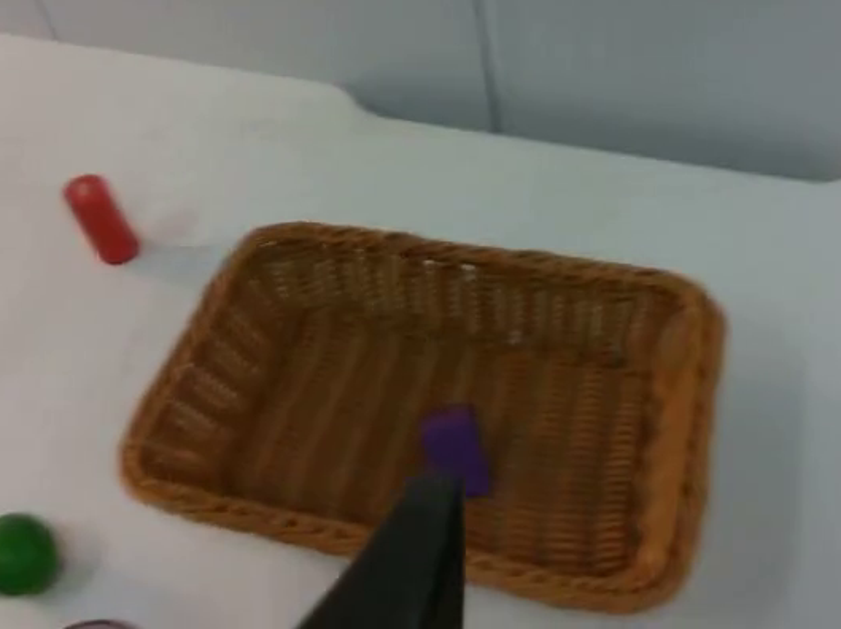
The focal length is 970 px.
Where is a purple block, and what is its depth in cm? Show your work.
Location: (455, 445)
Edge pixels: (427, 462), (482, 447)
Apparent size = sqrt((482 - 427)^2 + (462 - 447)^2) = 57 px
True size ≈ 3.1 cm
Distance = focal length * true size / apparent size = 970 * 3.1 / 57 = 52.8 cm
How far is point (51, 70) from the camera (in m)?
0.835
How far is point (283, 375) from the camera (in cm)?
59.2
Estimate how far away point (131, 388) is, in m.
0.599
